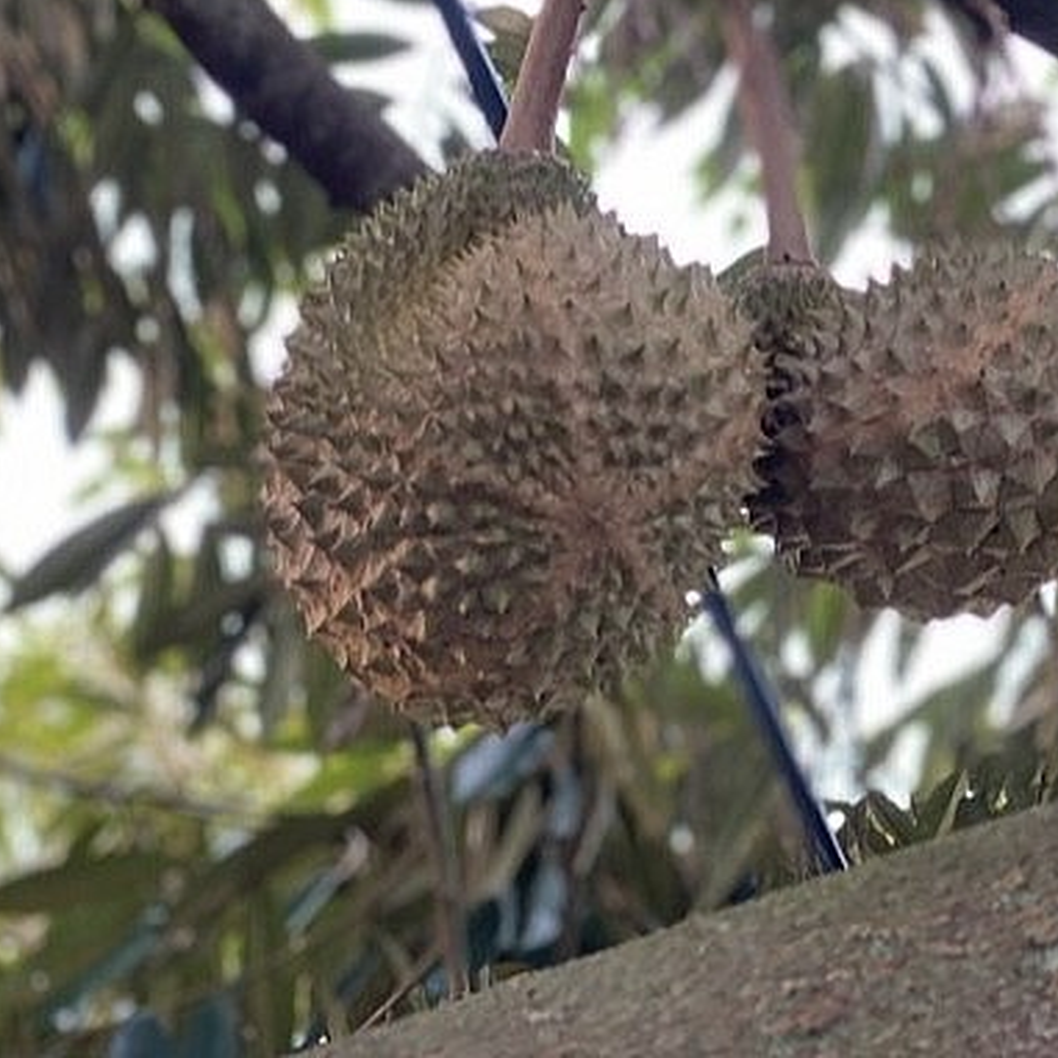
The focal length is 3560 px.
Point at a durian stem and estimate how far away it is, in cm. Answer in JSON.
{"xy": [765, 115], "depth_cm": 140.7}
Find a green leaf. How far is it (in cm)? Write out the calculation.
Location: (84, 553)
Opposite edges: (6, 606), (173, 495)
Size in the image = √((173 - 6)² + (606 - 495)²) = 201 px
Physical size ≈ 12.1 cm
Distance from the camera = focal length · physical size / size in the image = 3560 · 12.1 / 201 = 214.3 cm
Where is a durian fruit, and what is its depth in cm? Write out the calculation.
Location: (504, 442)
Opposite edges: (448, 720), (559, 165)
Size in the image = √((559 - 448)² + (720 - 165)²) = 566 px
Physical size ≈ 19.8 cm
Distance from the camera = focal length · physical size / size in the image = 3560 · 19.8 / 566 = 124.5 cm
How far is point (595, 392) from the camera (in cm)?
122.9
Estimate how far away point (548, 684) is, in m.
1.25
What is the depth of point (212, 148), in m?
2.12
